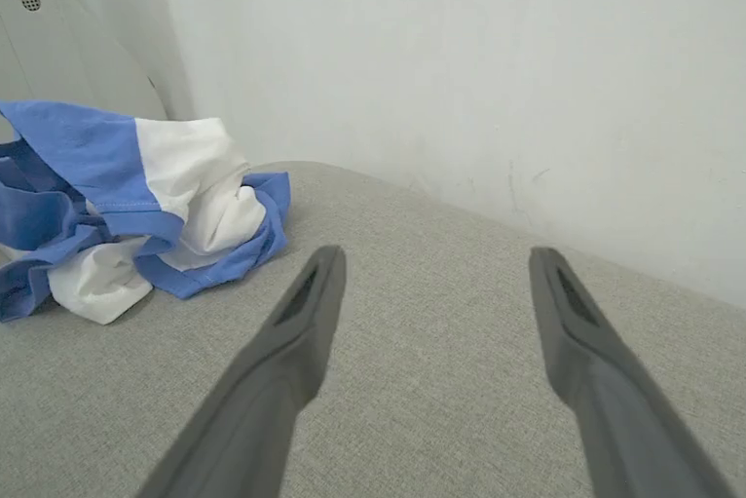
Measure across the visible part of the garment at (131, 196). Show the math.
Actual span ≈ 14.1 cm
Endpoints: (129, 307), (134, 118)
Span in pixels = √((134 − 129)² + (307 − 118)²) = 189 px
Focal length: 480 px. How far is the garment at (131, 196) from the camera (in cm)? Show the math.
Depth = focal length × actual span / span in pixels = 480 × 14.1 / 189 = 35.8 cm
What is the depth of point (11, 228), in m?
0.329
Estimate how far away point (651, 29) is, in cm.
43.4
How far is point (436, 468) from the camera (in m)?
0.230
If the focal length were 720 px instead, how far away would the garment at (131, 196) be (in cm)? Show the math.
Depth = focal length × actual span / span in pixels = 720 × 14.1 / 189 = 53.7 cm
